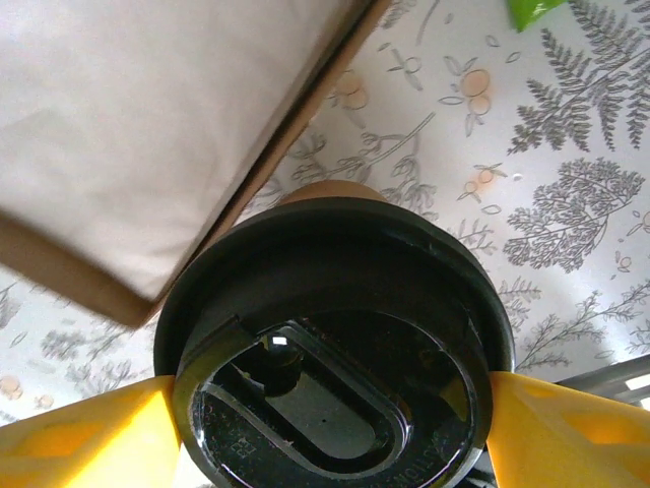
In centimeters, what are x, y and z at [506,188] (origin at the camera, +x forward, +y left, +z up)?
(19.7, -8.9, 2.7)

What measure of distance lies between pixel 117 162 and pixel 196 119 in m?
0.03

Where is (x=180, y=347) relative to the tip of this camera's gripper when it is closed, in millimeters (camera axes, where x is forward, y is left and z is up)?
(1, 36, 11)

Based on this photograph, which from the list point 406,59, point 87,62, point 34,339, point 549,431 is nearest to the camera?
point 549,431

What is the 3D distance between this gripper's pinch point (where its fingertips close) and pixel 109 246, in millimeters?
108

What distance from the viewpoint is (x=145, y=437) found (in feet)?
0.24

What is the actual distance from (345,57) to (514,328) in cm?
17.5

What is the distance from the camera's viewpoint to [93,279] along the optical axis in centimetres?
15.0

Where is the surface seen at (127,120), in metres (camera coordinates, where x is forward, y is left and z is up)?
(0.143, 0.073, 0.045)

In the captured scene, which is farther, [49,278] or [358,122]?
[358,122]

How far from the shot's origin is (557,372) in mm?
236

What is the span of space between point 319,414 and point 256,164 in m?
0.10

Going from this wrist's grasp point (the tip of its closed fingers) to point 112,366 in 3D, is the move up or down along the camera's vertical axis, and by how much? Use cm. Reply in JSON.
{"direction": "down", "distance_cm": 3.1}

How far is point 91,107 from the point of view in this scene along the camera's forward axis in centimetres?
14.1

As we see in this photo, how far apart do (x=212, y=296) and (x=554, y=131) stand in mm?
181

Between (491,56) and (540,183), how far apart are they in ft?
0.22

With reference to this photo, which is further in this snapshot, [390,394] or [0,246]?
[0,246]

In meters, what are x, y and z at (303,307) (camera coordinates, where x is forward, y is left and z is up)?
(0.072, 0.005, -0.012)

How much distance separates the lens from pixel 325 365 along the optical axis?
78 millimetres

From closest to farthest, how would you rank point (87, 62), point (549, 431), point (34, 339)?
point (549, 431) < point (87, 62) < point (34, 339)

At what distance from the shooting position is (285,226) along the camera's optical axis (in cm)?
8.4

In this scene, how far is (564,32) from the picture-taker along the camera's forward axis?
0.576 feet

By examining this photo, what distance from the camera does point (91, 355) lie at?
0.688 ft

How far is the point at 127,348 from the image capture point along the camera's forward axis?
0.688 ft

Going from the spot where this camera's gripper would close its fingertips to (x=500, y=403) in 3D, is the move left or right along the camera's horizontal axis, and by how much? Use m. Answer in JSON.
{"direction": "right", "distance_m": 0.034}

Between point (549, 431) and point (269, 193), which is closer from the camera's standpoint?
point (549, 431)

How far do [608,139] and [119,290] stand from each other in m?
0.23
